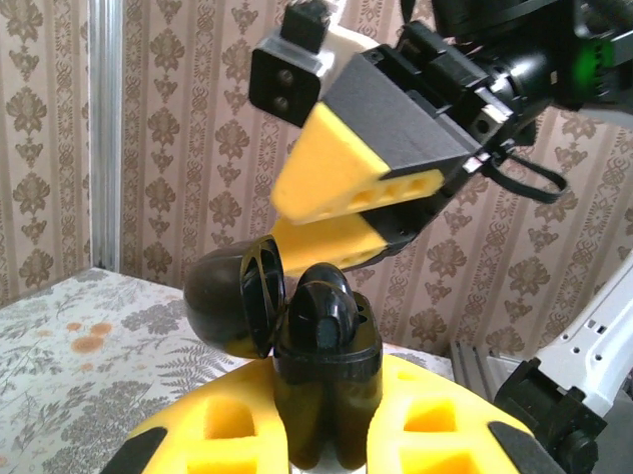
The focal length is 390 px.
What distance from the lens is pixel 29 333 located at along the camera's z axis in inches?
21.80

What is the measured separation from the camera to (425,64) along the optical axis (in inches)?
6.42

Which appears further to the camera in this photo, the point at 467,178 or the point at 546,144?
the point at 546,144

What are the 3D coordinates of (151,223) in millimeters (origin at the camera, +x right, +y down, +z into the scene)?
(-341, -28, 806)

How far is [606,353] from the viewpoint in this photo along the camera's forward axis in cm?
35.3

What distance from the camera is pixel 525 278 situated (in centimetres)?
66.9

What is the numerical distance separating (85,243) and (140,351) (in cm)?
35.9

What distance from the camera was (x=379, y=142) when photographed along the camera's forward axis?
0.129 m

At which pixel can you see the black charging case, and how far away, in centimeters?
(321,398), 6.5 centimeters

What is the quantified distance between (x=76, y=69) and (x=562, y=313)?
0.954 meters

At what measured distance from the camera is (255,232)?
0.757 metres

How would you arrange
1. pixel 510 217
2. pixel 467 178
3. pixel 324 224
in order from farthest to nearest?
pixel 510 217
pixel 324 224
pixel 467 178

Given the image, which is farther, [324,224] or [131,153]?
[131,153]

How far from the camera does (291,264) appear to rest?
0.578 feet

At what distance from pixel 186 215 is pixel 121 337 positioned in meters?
0.282

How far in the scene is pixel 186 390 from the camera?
500 millimetres

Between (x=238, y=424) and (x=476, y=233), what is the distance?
26.19 inches

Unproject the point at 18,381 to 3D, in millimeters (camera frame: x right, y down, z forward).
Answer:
(-360, 175, 468)
